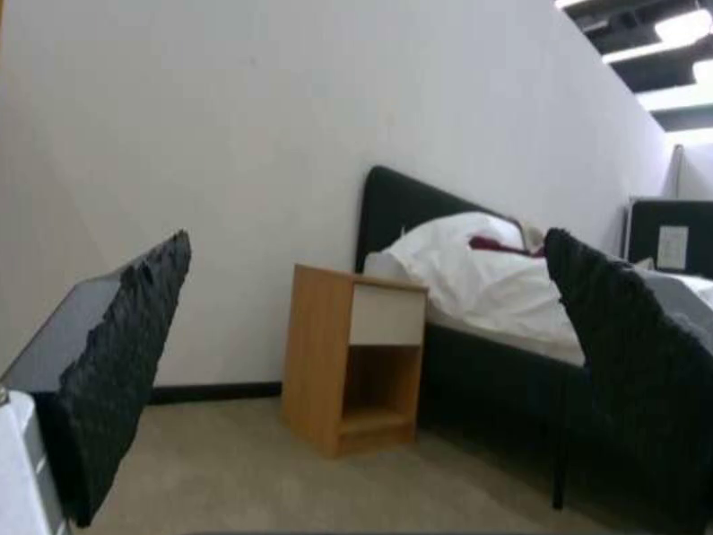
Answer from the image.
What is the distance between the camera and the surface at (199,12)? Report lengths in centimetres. Approximately 152.2 cm.
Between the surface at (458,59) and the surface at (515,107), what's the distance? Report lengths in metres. I'd say 0.568 m.
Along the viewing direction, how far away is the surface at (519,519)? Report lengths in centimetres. Somewhere near 123.2 cm.
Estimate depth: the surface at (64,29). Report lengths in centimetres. About 127.1 cm from the camera.
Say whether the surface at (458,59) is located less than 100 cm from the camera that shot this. no
